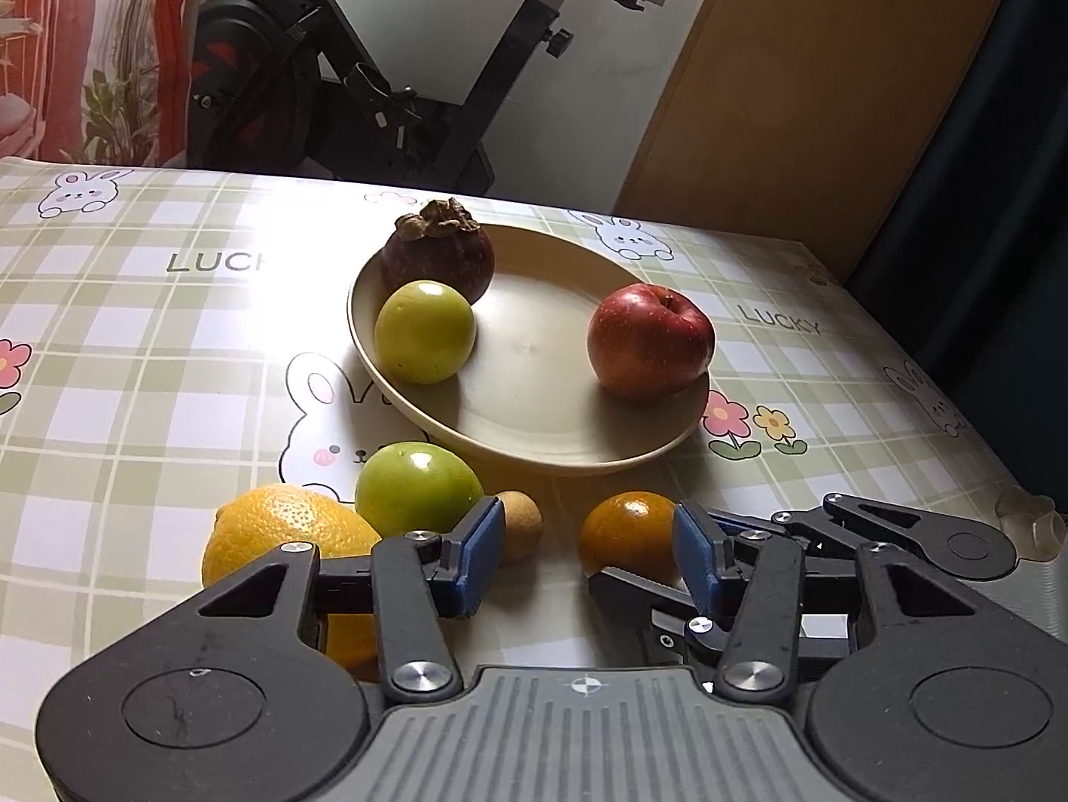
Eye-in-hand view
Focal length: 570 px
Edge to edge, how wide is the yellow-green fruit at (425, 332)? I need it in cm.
4.5

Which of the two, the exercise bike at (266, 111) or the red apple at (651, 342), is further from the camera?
exercise bike

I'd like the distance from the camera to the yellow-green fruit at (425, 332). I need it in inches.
9.4

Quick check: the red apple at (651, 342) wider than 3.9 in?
No.

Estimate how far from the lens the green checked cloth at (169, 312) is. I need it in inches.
9.3

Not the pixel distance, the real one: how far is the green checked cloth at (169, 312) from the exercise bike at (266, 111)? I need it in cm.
94.8

